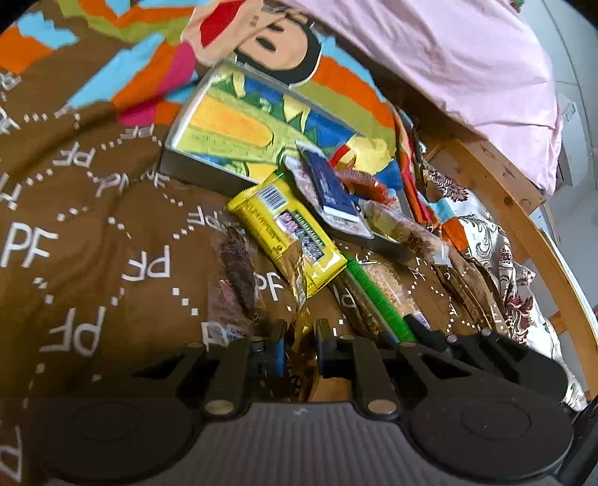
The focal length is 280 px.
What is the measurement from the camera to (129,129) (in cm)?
21.3

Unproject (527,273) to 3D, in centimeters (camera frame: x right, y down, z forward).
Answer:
(45.1, 2.9, 41.4)

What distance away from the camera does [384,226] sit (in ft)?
1.185

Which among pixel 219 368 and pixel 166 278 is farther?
pixel 166 278

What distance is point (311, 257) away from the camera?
0.236 meters

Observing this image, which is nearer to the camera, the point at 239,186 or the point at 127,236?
the point at 127,236

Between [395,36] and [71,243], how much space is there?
773 mm

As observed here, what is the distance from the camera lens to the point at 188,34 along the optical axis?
282 millimetres

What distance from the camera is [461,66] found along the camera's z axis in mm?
512

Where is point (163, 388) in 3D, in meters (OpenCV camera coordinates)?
(-0.037, 0.035, 0.062)

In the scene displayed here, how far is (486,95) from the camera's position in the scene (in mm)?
558

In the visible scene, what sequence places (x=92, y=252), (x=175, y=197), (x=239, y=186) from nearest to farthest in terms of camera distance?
1. (x=92, y=252)
2. (x=175, y=197)
3. (x=239, y=186)

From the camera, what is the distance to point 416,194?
1.649ft

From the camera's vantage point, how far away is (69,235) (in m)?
0.114

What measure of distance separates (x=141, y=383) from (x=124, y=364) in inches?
2.32

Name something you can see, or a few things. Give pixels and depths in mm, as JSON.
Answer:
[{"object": "shallow metal tray", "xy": [198, 172], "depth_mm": 236}, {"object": "yellow snack bar", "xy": [288, 228], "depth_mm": 235}, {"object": "wooden bed rail", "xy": [522, 212], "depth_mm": 487}, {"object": "dark blue packet", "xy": [329, 183], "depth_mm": 318}, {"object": "red-orange snack", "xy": [363, 181], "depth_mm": 382}, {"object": "puffed-rice bar", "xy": [396, 292], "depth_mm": 289}]

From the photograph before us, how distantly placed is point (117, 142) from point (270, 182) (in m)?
0.153

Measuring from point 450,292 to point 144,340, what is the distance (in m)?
0.412
